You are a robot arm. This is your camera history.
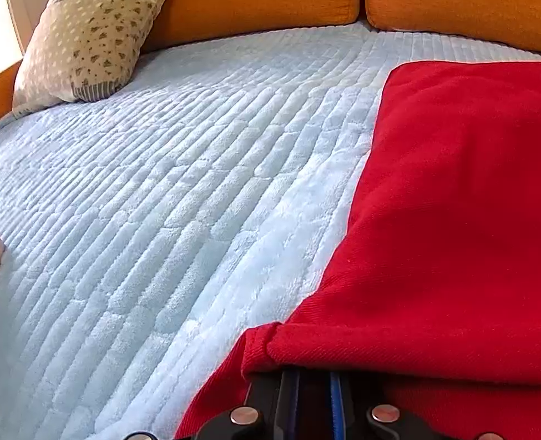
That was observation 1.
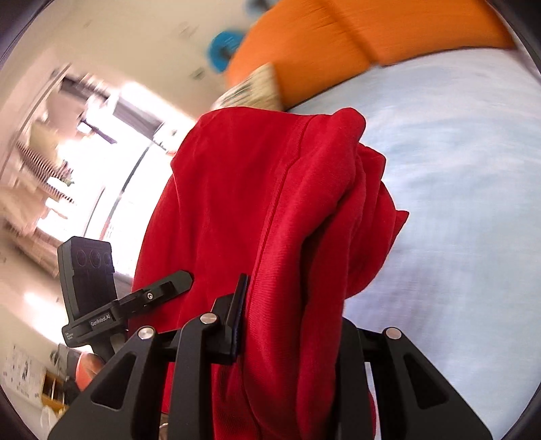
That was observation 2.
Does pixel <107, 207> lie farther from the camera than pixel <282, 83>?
Yep.
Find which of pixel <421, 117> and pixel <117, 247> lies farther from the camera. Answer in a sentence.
Between pixel <421, 117> and pixel <117, 247>, the more distant from the lens is pixel <117, 247>.
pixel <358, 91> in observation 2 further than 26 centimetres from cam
Yep.
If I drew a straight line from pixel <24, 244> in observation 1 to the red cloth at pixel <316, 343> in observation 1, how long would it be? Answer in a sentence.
The estimated distance from the red cloth at pixel <316, 343> in observation 1 to pixel <24, 244> in observation 1 is 27.1 centimetres.
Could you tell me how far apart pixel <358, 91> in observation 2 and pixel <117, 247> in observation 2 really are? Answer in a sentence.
From pixel <358, 91> in observation 2 to pixel <117, 247> in observation 2 it is 293.1 centimetres.
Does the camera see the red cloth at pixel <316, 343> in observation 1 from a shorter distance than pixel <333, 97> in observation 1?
Yep.
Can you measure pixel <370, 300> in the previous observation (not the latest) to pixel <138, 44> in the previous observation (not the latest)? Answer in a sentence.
The distance separating pixel <370, 300> in the previous observation (not the latest) and pixel <138, 44> in the previous observation (not the latest) is roughly 64.4 centimetres.
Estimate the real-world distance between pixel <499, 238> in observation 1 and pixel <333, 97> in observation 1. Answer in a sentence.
Pixel <499, 238> in observation 1 and pixel <333, 97> in observation 1 are 25.5 centimetres apart.
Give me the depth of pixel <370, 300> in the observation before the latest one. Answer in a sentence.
Pixel <370, 300> in the observation before the latest one lies at roughly 10.2 centimetres from the camera.
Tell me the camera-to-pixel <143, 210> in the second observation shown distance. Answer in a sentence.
Relative to the camera, pixel <143, 210> in the second observation shown sits at a depth of 236.3 centimetres.
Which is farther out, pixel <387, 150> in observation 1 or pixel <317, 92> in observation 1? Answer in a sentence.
Of pixel <387, 150> in observation 1 and pixel <317, 92> in observation 1, the one farther from the camera is pixel <317, 92> in observation 1.
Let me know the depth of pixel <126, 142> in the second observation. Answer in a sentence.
Pixel <126, 142> in the second observation lies at roughly 209.4 centimetres from the camera.
